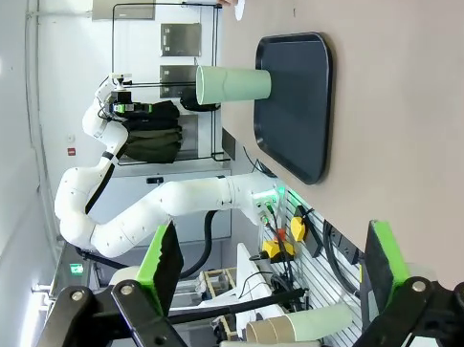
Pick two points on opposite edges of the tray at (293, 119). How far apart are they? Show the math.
True span ≈ 26.4 cm
Edges: (290, 171), (295, 35)
Apparent span = √((295 − 290)² + (171 − 35)²) = 136 px
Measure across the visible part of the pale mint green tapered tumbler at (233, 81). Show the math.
True span ≈ 6.8 cm
Edges: (233, 69), (233, 100)
Apparent span = 100 − 69 = 31 px
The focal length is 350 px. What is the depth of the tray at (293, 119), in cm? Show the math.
Depth = focal length × true span ÷ apparent span = 350 × 26.4 ÷ 136 = 67.9 cm
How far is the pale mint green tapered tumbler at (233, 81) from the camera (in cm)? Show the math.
Depth = focal length × true span ÷ apparent span = 350 × 6.8 ÷ 31 = 76.8 cm
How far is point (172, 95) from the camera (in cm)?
435.2
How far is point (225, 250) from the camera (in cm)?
496.8
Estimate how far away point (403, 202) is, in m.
0.396
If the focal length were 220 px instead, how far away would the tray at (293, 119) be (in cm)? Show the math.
Depth = focal length × true span ÷ apparent span = 220 × 26.4 ÷ 136 = 42.7 cm
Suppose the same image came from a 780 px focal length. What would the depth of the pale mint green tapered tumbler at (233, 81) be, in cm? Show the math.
Depth = focal length × true span ÷ apparent span = 780 × 6.8 ÷ 31 = 171.1 cm
